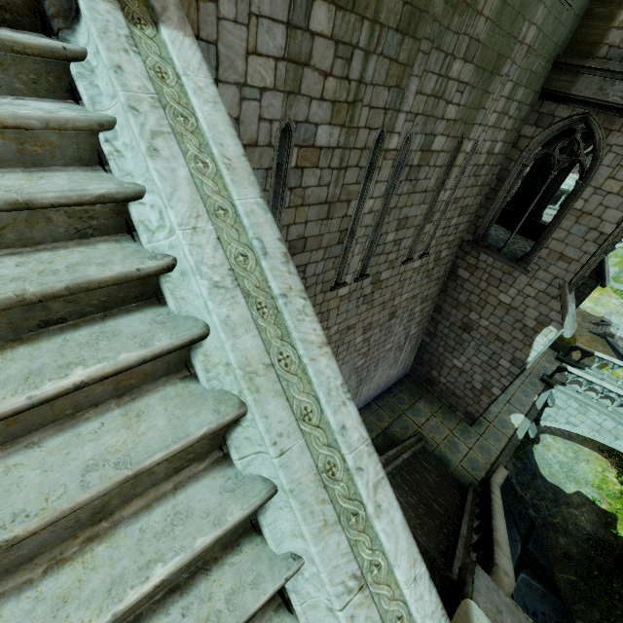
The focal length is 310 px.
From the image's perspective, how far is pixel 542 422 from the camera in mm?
18391

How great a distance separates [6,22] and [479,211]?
41.4 ft

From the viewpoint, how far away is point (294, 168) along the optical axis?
5016mm

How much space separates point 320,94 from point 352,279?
15.0ft

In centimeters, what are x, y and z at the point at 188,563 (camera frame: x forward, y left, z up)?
(122, 48, -99)

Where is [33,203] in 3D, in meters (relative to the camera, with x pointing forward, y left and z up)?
(1.28, 1.14, 0.44)

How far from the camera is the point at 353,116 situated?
5164 mm

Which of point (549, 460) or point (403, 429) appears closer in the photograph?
point (403, 429)

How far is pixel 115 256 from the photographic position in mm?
1425

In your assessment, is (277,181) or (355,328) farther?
(355,328)

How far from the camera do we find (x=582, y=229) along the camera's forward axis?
9391 mm

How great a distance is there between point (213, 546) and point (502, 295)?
12853mm

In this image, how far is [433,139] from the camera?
23.0 feet

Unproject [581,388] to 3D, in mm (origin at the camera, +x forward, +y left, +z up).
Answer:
(16594, -14390, -4123)

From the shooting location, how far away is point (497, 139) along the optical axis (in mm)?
9086

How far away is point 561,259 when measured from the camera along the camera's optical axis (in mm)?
9992

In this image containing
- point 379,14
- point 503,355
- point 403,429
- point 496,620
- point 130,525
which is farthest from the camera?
point 403,429

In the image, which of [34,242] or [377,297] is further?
[377,297]

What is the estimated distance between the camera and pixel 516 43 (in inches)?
272

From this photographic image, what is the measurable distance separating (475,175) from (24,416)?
37.1 feet

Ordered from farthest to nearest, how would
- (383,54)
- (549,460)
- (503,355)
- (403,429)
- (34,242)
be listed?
(549,460) > (403,429) > (503,355) > (383,54) > (34,242)

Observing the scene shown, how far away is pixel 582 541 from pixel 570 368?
32.6 feet

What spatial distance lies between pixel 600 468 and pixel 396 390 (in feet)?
57.3
